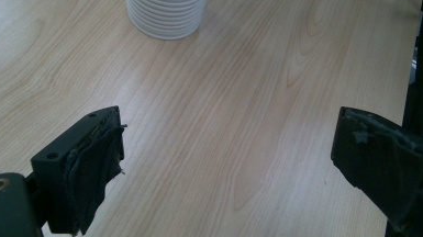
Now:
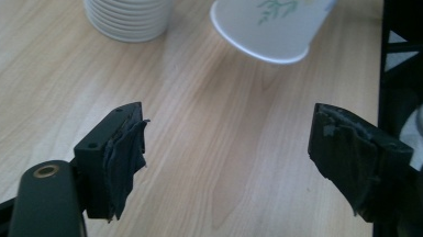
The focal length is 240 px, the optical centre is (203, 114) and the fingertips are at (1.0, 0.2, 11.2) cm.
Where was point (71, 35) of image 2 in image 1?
[115, 33]
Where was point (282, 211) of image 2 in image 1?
[299, 200]
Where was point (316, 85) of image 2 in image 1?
[341, 83]
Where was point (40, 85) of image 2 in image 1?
[89, 77]
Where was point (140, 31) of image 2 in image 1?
[174, 30]
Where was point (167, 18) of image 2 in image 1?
[201, 17]
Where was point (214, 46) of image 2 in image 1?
[243, 43]
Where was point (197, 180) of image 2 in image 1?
[222, 167]
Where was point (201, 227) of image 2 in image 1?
[224, 208]
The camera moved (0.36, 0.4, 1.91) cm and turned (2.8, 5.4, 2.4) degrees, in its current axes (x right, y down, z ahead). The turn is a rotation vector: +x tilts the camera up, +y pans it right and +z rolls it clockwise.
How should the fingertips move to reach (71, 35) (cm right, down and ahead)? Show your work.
In image 1: (115, 33)
Lens distortion: small
Corrected for the turn = (115, 33) rotated by (-2.8, -5.4, -2.4) degrees = (87, 47)
Disparity in x = 87 − 71 = 16 px
Pixels from centre = 87 − 203 = -116 px
Depth = (focal length × move right − pixels from centre × move ahead) / disparity = (240 × 0.36 − (-116) × 1.91) / 16 = (86.4 − (-221.56)) / 16 = 307.96 / 16 = 19.2 cm
Right of the camera = (x − centre x) × depth / focal length = (71 − 203) × 19.2 / 240 = -10.6 cm
Down from the camera = (y − centre y) × depth / focal length = (35 − 114) × 19.2 / 240 = -6.3 cm
Offset = (right, down, depth) − fingertips = (-10.6, -6.3, 19.2) − (1.0, 0.2, 11.2) = (-11.6, -6.5, 8.0) cm
Would the fingertips close on that exact spot? no
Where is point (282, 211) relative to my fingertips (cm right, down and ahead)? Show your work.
In image 1: (299, 200)
Lens distortion: small
Corrected for the turn = (299, 200) rotated by (-2.8, -5.4, -2.4) degrees = (279, 207)
Disparity in y = 207 − 211 = -4 px, too small to triangulate
Depth ≈ 18.1 cm
Right of the camera ≈ 6.1 cm
Down from the camera ≈ 7.4 cm
Offset = (right, down, depth) − fingertips = (6.1, 7.4, 18.1) − (1.0, 0.2, 11.2) = (5.1, 7.2, 6.9) cm
Would the fingertips close on that exact spot? no
